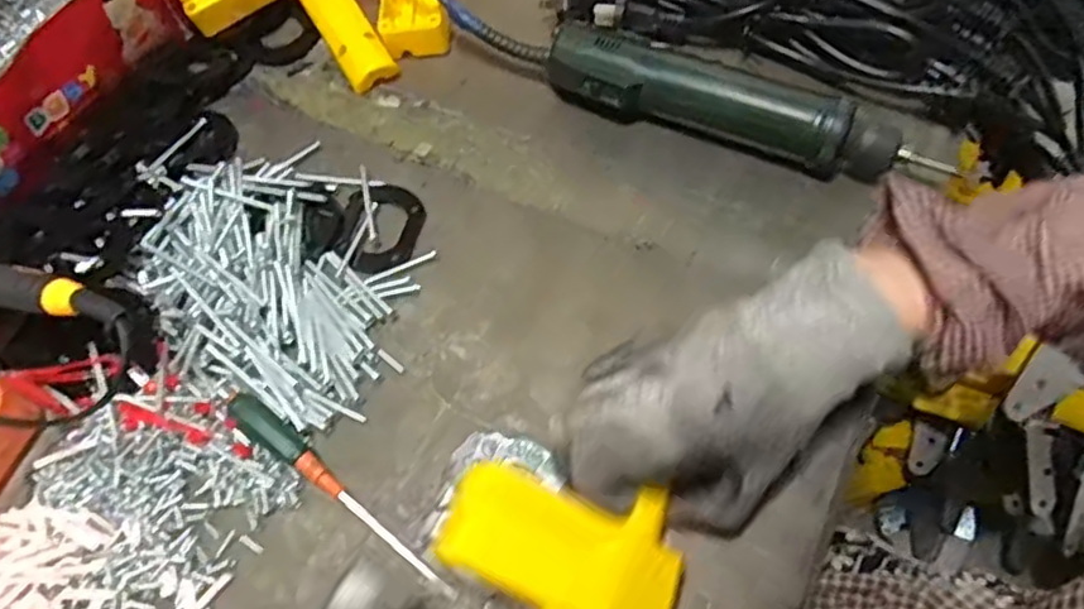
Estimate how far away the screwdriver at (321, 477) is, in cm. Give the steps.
Edge pixels: (227, 408), (453, 590)
Physical size parallel to the image plane ≈ 14.3 cm
Apparent size = sqrt((453 - 227)^2 + (590 - 408)^2) = 290 px
Focal length ≈ 760 px
Depth = focal length * physical size / apparent size = 760 * 14.3 / 290 = 37.5 cm
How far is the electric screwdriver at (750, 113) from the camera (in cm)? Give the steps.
Edge pixels: (550, 49), (956, 174)
Physical size parallel to the image plane ≈ 25.9 cm
Apparent size = sqrt((956 - 550)^2 + (174 - 49)^2) = 425 px
Depth = focal length * physical size / apparent size = 760 * 25.9 / 425 = 46.3 cm
